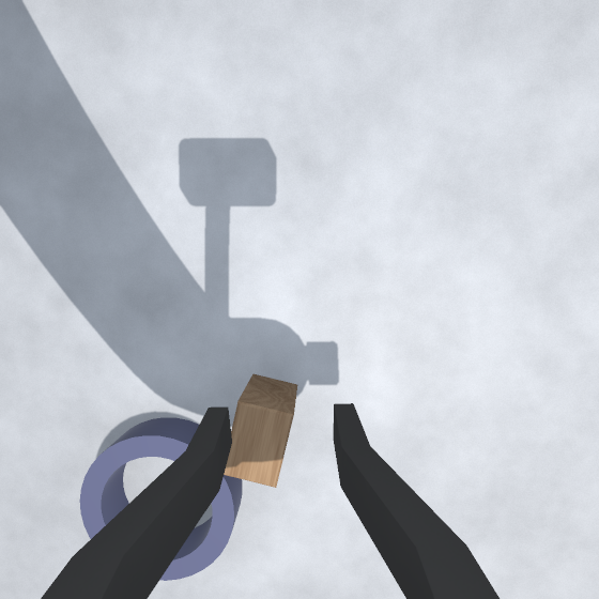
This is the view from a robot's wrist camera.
- Say how far pixel (421, 383) is from pixel (311, 285).
Options: 6.9 cm | 10.2 cm | 22.4 cm | 15.1 cm
- 10.2 cm
- What's the camera's distance to pixel (421, 383)?
Options: 12.6 cm | 21.1 cm
- 21.1 cm
- How far off is the block near (261, 430) from whoever took this picture?
Options: 4.8 cm | 32.0 cm | 9.1 cm | 17.1 cm
- 17.1 cm
- Find the depth of pixel (311, 285).
Options: 20.7 cm | 36.6 cm | 64.7 cm
- 20.7 cm
- Which lies at a shorter distance from the camera: pixel (308, 403) or pixel (186, 506)?
Options: pixel (308, 403) | pixel (186, 506)
- pixel (186, 506)
